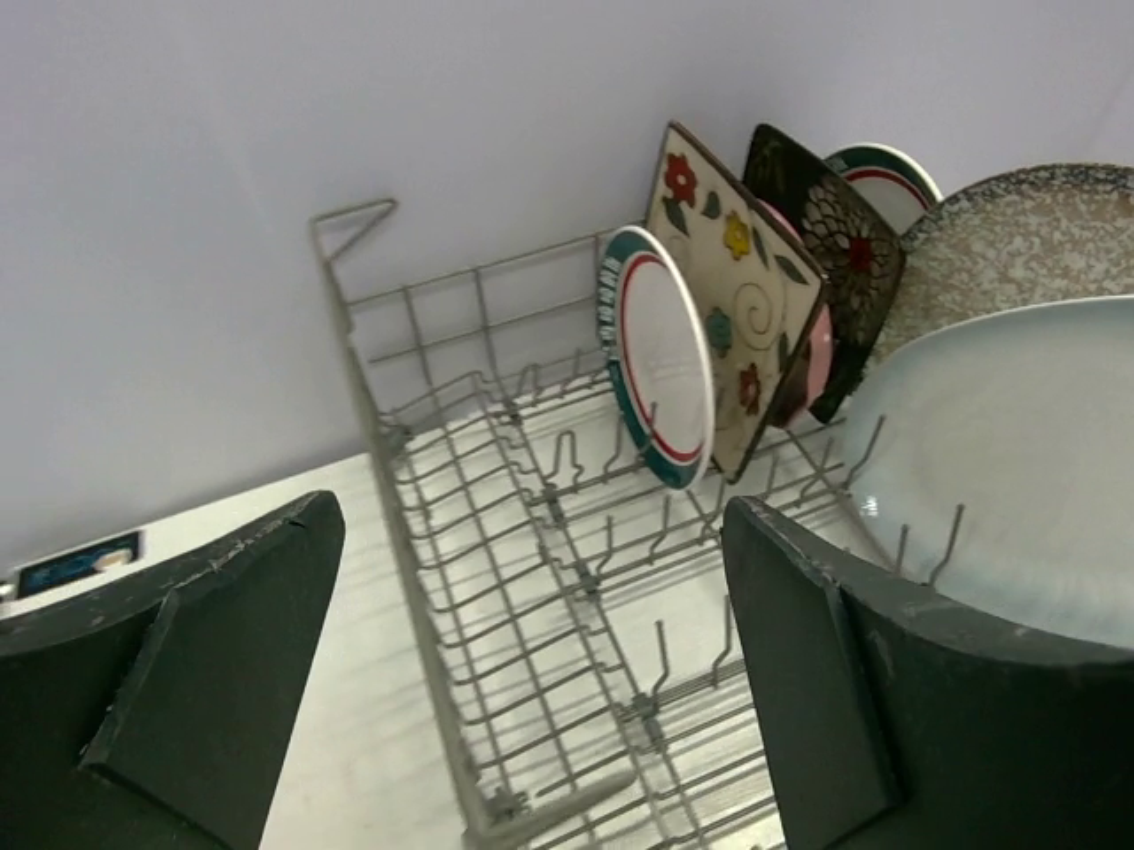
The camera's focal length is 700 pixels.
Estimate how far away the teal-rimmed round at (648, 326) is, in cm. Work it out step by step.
True size ≈ 18.7 cm
Edges: (621, 229), (692, 480)
Apparent size = √((692 - 621)² + (480 - 229)²) = 261 px
Depth = focal length × true size / apparent size = 700 × 18.7 / 261 = 50.2 cm
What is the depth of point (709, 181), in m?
0.50
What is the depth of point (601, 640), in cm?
52.7
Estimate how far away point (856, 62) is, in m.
0.57
